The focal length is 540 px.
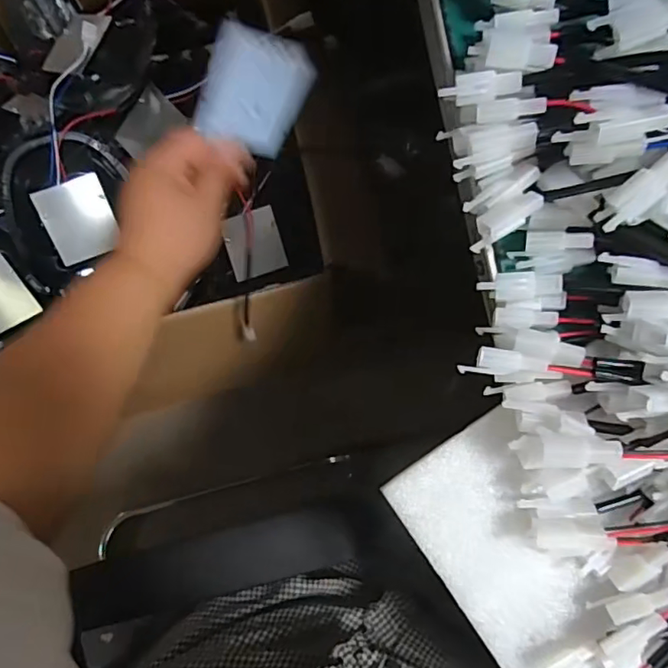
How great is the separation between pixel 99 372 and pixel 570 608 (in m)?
0.30

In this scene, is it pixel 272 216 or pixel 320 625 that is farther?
pixel 272 216

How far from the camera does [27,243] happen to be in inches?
20.11

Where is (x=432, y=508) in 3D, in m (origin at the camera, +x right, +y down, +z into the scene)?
(0.048, 0.087, 0.259)

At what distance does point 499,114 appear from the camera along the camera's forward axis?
260 millimetres

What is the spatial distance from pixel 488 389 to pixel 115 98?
1.660 feet

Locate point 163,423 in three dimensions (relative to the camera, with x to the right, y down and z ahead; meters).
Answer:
(-0.319, 0.169, 0.976)

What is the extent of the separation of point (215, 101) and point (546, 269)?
9.42 inches

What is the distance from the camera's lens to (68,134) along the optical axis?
0.50m

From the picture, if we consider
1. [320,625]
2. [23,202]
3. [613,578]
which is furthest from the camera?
[23,202]

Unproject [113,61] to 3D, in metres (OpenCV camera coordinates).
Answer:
(-0.225, -0.274, 0.566)

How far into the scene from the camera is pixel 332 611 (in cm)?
37.2

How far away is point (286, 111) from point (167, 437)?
2.436 ft

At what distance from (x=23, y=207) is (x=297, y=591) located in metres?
0.42

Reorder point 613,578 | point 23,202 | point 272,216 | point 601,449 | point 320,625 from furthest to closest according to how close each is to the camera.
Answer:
1. point 272,216
2. point 23,202
3. point 320,625
4. point 613,578
5. point 601,449

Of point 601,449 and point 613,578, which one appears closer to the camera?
point 601,449

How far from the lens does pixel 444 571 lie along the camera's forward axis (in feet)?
0.83

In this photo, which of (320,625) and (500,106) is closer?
(500,106)

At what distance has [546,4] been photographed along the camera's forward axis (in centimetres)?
27.5

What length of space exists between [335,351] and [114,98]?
0.58 m

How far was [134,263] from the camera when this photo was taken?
36.4 centimetres

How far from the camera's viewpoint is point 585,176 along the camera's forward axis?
27.0 centimetres

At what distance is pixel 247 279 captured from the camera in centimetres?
62.8
